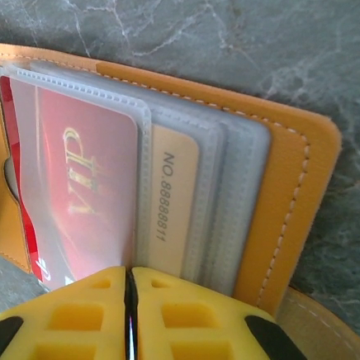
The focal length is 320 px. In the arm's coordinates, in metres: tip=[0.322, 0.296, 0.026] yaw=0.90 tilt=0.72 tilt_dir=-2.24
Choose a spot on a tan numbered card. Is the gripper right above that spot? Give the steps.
Tan numbered card: at (174, 198)
Going straight down, the gripper lands at: (158, 260)
Gap right in the picture: about 0.011 m
Gap up in the picture: about 0.033 m
Picture right, in the arm's axes = (cos(yaw), sin(yaw)) = (cos(0.90), sin(0.90)) = (0.622, 0.783)
Picture up, in the arm's axes = (-sin(yaw), cos(yaw)) = (-0.783, 0.622)
Move = gap right * picture right + gap up * picture up = 0.011 * (0.622, 0.783) + 0.033 * (-0.783, 0.622) = (-0.019, 0.029) m
Goal = tip + move = (0.322, 0.296) + (-0.019, 0.029) = (0.303, 0.325) m
Length of the move = sqrt((-0.019)^2 + 0.029^2) = 0.035 m
Lined up (within 0.02 m)? 0.035 >= 0.02, so no
